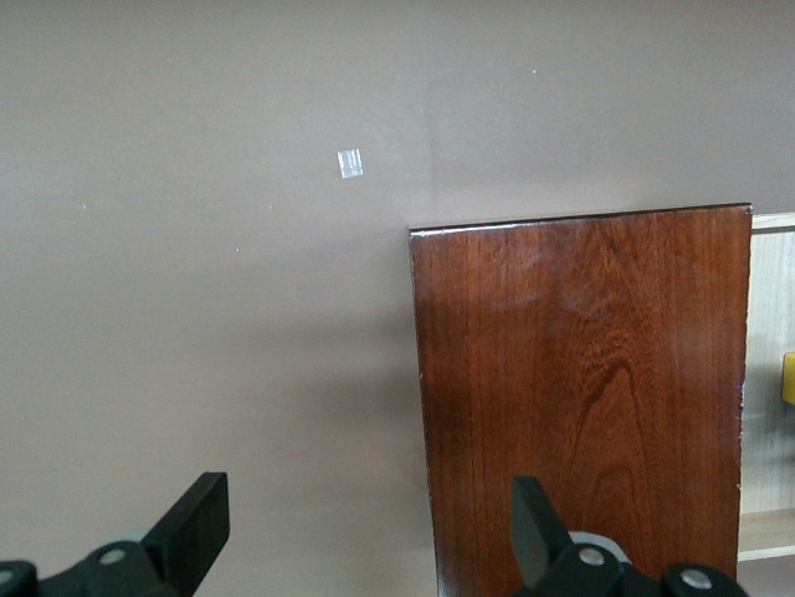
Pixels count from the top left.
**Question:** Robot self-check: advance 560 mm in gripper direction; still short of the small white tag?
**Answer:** No.

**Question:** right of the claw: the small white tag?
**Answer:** No.

